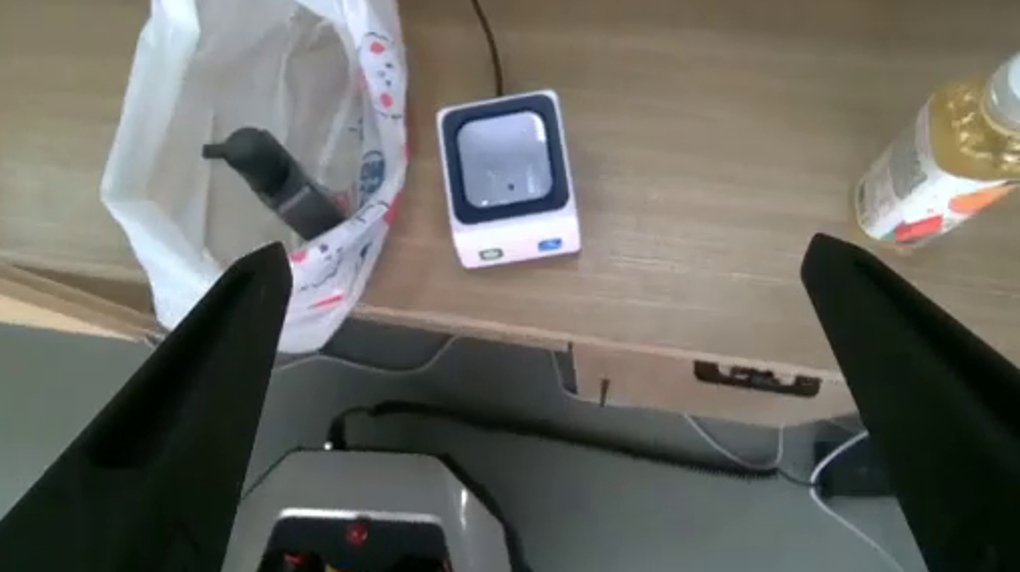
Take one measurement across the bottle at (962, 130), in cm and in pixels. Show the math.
True size ≈ 7.1 cm
Opposite edges: (938, 93), (1005, 193)
Size in pixels = √((1005 - 938)² + (193 - 93)²) = 120 px
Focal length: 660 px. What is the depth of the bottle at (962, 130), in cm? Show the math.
Depth = focal length · true size / size in pixels = 660 · 7.1 / 120 = 39.0 cm
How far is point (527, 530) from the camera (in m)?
1.107
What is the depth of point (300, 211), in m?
0.482
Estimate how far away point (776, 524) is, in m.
1.083
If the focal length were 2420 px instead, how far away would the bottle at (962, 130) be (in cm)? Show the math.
Depth = focal length · true size / size in pixels = 2420 · 7.1 / 120 = 143.2 cm
